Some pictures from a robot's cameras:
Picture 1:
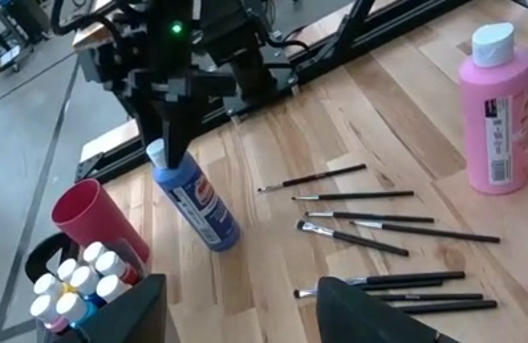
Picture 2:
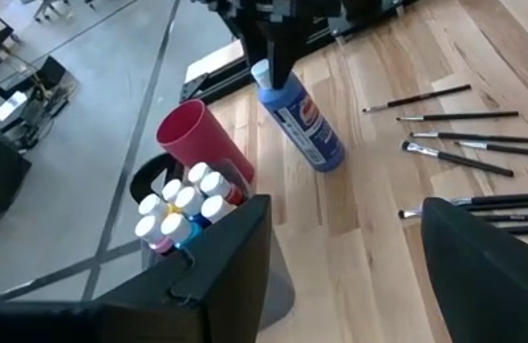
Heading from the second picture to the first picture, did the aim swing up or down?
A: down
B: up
B
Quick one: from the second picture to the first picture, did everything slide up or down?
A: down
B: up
A
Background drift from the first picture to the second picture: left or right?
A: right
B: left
A
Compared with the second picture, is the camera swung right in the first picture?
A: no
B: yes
B
